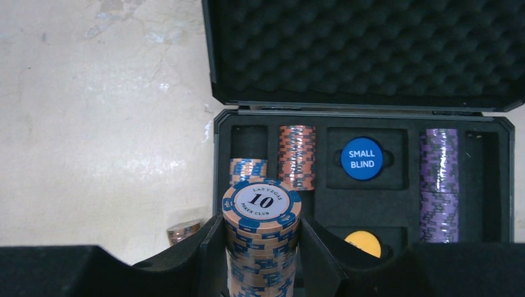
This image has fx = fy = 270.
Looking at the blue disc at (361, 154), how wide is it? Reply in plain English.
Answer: Looks like 49 mm.
